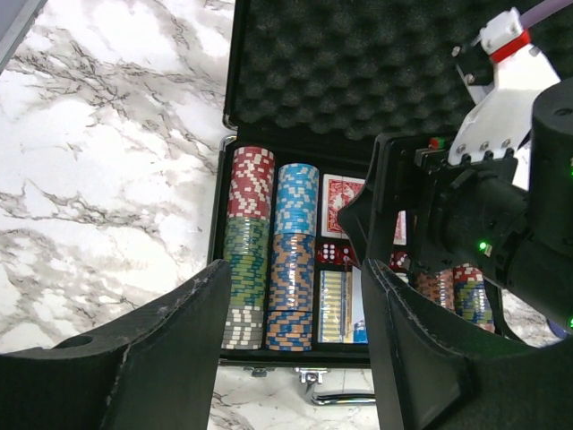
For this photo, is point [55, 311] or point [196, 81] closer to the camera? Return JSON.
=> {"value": "point [55, 311]"}
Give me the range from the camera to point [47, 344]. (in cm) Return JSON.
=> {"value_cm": 33.0}
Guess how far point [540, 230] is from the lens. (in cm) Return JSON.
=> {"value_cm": 16.3}
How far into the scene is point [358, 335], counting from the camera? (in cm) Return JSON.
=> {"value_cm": 35.0}
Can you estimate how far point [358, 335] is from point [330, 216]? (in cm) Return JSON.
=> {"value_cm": 11.5}
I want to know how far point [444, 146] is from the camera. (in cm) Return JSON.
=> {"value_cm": 23.4}
